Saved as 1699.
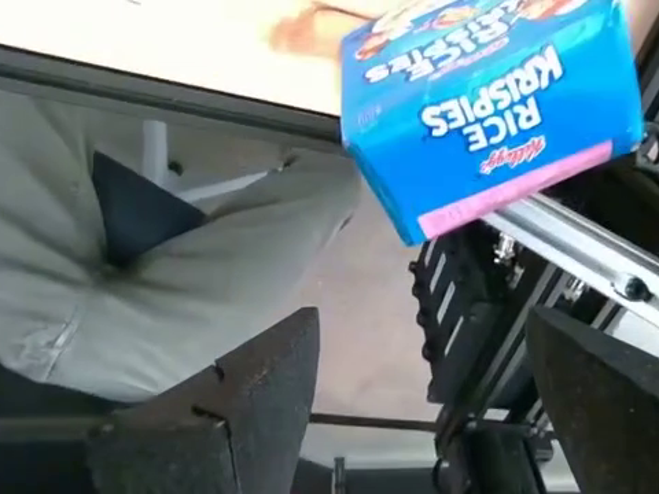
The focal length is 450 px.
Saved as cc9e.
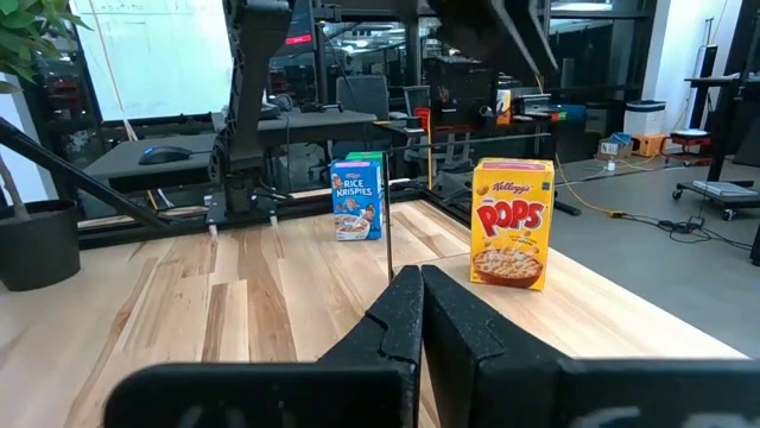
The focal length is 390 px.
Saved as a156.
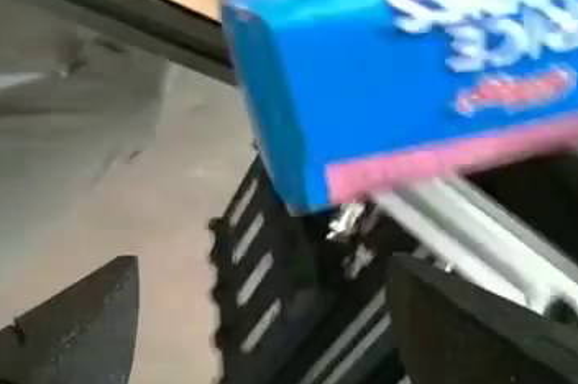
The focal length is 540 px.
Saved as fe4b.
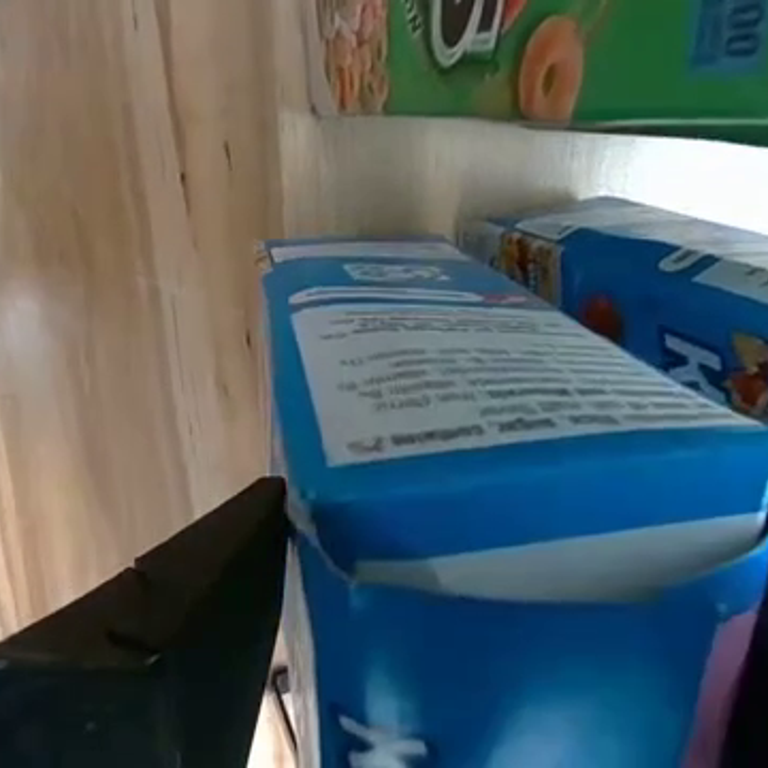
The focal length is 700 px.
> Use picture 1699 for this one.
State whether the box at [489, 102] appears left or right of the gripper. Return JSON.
{"value": "right"}
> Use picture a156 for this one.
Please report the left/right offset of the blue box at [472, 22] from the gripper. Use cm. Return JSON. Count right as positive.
{"right_cm": 2}
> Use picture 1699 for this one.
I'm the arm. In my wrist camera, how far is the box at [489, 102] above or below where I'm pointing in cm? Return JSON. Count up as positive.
{"up_cm": 5}
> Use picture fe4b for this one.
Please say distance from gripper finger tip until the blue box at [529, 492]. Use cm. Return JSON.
{"value_cm": 5}
